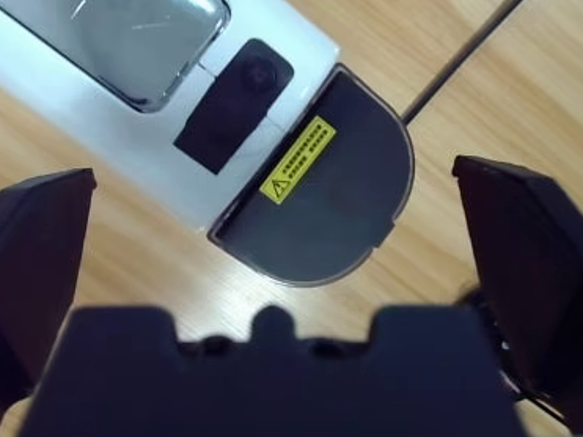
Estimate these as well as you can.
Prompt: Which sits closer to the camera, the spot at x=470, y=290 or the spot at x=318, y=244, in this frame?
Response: The spot at x=318, y=244

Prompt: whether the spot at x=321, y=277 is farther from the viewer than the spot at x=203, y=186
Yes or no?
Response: Yes

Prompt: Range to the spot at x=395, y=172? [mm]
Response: 228mm

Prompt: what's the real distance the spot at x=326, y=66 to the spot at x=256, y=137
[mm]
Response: 40mm

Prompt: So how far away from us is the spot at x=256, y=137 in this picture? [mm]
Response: 164mm

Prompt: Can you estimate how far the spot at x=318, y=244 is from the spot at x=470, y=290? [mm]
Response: 252mm

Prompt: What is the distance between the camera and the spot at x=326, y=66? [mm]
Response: 176mm

